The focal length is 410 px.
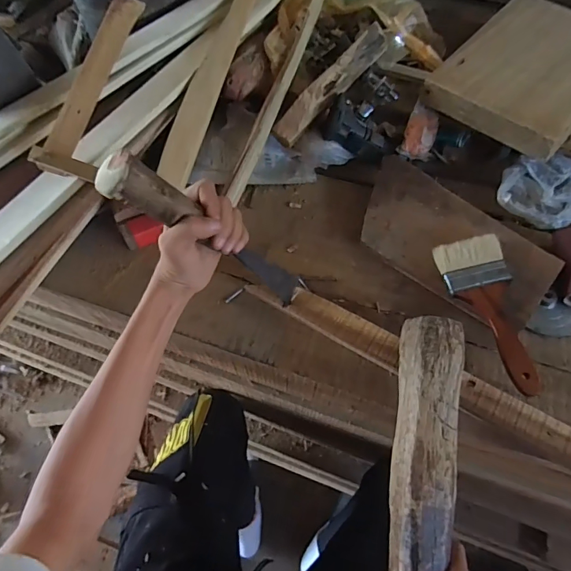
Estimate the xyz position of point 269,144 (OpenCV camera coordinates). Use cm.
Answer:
(-2.4, -21.2, 61.8)

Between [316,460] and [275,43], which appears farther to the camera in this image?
[316,460]

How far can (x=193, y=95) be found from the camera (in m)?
0.542

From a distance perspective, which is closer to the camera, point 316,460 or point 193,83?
point 193,83

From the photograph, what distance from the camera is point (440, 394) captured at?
0.383m

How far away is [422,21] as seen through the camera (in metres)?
0.617

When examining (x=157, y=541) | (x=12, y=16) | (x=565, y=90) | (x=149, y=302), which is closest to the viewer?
(x=149, y=302)

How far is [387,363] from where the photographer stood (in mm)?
450

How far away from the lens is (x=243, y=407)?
2.254 ft

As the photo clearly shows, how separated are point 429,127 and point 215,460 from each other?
0.555 meters

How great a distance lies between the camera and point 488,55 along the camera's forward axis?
0.577 m

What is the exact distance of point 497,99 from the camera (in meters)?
0.537

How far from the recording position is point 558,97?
0.533 meters

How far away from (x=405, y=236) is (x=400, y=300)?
0.086 m

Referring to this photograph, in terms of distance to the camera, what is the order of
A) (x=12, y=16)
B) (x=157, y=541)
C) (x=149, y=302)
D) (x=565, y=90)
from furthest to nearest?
1. (x=12, y=16)
2. (x=565, y=90)
3. (x=157, y=541)
4. (x=149, y=302)

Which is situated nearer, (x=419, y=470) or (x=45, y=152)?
(x=419, y=470)

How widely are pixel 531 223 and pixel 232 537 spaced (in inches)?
22.34

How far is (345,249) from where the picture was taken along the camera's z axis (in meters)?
0.533

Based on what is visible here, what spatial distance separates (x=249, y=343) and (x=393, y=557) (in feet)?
0.820

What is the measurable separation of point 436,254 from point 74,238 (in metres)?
0.465

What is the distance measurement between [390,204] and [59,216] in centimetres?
41.8

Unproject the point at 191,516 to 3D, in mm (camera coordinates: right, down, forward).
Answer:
(-108, 266, 469)

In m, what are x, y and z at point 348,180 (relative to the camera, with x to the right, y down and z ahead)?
(0.091, -0.151, 0.589)
